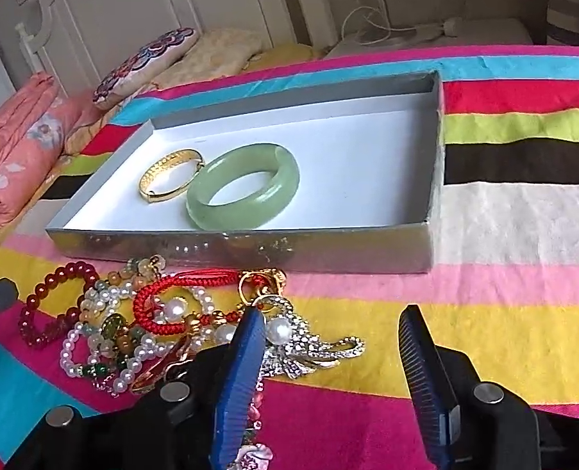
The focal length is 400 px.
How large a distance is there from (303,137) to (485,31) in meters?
0.782

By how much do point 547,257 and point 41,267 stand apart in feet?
1.242

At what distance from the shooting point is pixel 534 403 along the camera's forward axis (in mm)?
114

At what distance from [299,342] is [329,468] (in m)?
0.055

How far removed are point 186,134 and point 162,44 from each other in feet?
2.621

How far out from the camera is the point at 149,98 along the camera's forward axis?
0.548m

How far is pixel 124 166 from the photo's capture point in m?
0.360

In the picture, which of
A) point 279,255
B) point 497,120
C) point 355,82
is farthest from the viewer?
point 355,82

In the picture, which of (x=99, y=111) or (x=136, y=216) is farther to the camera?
(x=99, y=111)

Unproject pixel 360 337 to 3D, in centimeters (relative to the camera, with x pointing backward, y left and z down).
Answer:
(-16.5, -3.0, 4.4)

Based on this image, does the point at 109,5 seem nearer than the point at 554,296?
No

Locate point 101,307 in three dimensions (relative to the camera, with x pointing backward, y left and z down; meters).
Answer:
(-0.222, 0.117, 0.045)

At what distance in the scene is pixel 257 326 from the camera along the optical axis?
10.9 cm

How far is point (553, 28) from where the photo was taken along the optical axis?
0.577 metres

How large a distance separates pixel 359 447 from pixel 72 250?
0.856 feet

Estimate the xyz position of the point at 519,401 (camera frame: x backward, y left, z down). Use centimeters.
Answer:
(-6.7, -4.7, 3.6)

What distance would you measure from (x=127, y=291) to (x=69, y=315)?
0.048 m

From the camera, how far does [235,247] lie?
0.202 m

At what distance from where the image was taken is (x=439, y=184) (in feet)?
0.588

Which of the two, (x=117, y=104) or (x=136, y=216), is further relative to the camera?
(x=117, y=104)

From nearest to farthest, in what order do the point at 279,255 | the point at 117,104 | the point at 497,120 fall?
the point at 279,255
the point at 497,120
the point at 117,104

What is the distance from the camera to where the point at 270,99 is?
0.331 metres

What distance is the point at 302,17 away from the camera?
1038mm
